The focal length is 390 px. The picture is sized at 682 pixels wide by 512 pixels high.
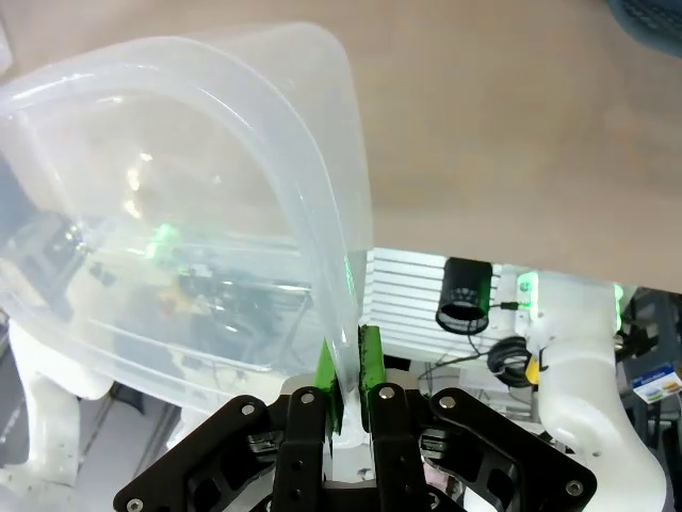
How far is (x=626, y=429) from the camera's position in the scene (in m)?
0.321

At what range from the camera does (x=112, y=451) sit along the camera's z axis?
265.6 cm

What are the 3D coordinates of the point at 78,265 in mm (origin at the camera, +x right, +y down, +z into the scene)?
(-215, 1, 265)

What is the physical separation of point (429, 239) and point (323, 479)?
332mm

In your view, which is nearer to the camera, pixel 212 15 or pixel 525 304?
pixel 212 15

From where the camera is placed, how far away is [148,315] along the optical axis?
253mm

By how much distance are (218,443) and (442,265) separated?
56.3 cm

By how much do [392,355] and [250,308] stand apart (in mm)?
657

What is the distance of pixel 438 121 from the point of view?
0.956 ft

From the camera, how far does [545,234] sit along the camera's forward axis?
0.336m

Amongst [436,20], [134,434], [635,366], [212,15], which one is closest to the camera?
[436,20]

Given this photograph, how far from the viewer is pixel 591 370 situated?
380 mm

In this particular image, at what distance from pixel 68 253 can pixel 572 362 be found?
53.6 centimetres

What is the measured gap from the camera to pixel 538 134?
26.9 cm

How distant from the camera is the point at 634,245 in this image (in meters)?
0.304

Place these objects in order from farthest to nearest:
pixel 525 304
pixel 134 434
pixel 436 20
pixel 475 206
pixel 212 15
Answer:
pixel 134 434 > pixel 525 304 > pixel 475 206 > pixel 212 15 > pixel 436 20

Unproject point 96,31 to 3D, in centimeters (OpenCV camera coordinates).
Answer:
(-26.1, -24.8, 29.9)

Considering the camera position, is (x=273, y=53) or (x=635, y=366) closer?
(x=273, y=53)

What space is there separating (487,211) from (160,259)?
284 millimetres

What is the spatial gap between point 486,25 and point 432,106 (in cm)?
8.1

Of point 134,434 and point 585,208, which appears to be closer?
point 585,208

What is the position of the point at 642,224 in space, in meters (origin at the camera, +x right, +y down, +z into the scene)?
(0.283, -0.037, 0.285)

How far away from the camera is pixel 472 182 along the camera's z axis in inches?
12.74
